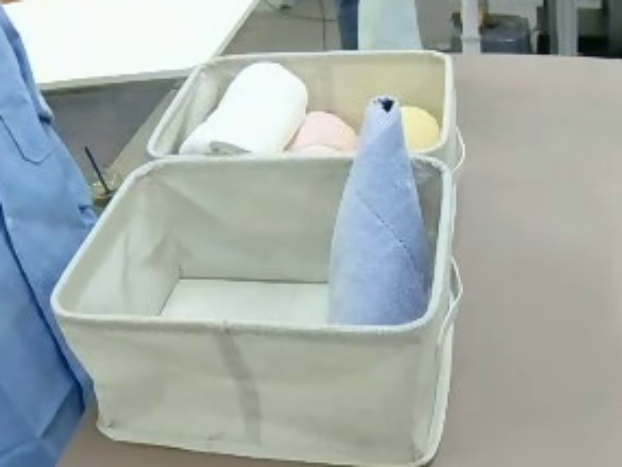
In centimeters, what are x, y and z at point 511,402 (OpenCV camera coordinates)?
(16.4, 13.2, 61.4)

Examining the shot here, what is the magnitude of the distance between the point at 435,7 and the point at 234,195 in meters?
3.088

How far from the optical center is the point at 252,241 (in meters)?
0.741

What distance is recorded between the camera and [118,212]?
2.202 ft

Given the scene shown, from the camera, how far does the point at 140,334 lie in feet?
1.750

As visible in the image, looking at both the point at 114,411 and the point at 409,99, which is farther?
the point at 409,99

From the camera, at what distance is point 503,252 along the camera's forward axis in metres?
0.774

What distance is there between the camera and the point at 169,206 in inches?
28.77

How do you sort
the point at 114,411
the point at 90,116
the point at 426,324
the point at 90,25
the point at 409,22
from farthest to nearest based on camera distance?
the point at 90,116 > the point at 90,25 > the point at 409,22 > the point at 114,411 > the point at 426,324

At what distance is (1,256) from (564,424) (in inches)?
17.94

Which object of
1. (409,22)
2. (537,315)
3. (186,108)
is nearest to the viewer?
(537,315)

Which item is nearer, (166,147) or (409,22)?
(166,147)

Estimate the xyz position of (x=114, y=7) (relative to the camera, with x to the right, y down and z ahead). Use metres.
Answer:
(-0.435, -0.526, 1.731)

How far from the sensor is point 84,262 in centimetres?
60.4

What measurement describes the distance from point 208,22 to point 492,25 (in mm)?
1638

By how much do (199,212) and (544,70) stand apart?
2.057 feet

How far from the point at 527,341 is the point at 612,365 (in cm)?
7.8

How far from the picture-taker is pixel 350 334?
49.5 centimetres

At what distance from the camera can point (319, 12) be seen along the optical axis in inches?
153.77

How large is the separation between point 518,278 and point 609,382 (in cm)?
15.2

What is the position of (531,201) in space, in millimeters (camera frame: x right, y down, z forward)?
(240, -38, 840)

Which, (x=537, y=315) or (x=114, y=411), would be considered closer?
(x=114, y=411)

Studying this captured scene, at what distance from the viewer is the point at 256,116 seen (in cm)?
77.9
